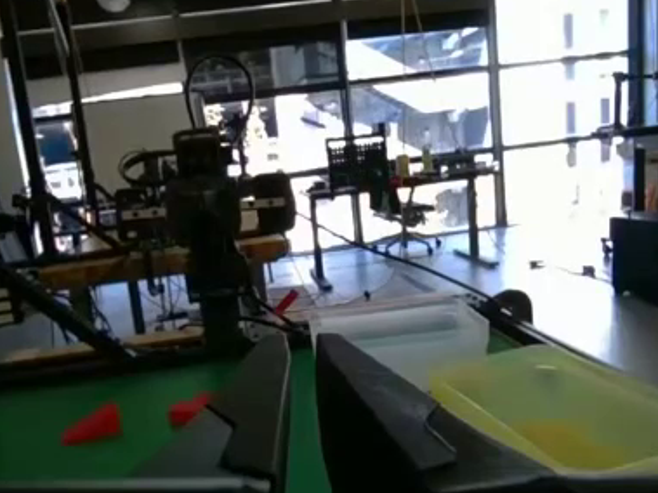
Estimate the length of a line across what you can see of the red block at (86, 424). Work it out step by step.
Actual span ≈ 5.6 cm
Edge pixels: (67, 429), (118, 418)
Span in the image = √((118 − 67)² + (429 − 418)²) = 52 px
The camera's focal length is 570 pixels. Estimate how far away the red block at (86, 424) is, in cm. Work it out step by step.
Distance = focal length × actual span ÷ span in the image = 570 × 5.6 ÷ 52 = 61.4 cm
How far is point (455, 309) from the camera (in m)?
0.69
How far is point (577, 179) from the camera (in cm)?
470.7
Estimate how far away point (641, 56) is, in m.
4.46
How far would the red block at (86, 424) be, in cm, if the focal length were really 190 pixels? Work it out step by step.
Distance = focal length × actual span ÷ span in the image = 190 × 5.6 ÷ 52 = 20.5 cm
